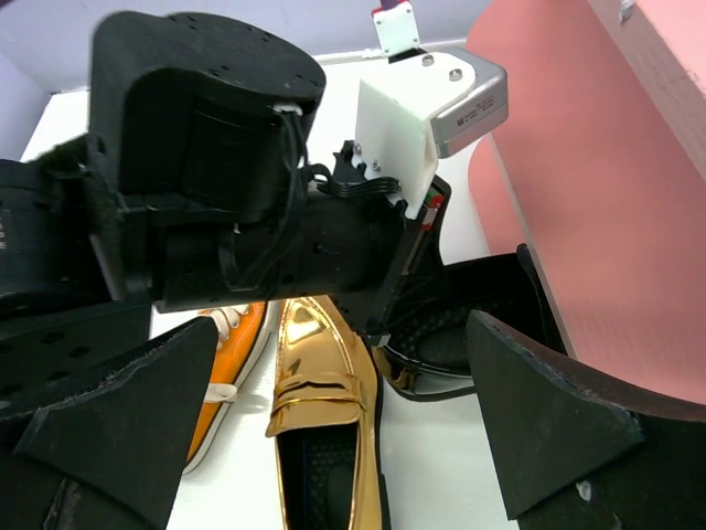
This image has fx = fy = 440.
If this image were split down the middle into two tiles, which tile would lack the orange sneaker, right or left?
Right.

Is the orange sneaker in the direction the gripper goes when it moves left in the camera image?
Yes.

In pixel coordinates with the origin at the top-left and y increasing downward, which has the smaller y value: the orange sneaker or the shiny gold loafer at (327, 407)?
The orange sneaker.

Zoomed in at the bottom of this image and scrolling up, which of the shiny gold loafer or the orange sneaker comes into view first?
The shiny gold loafer.

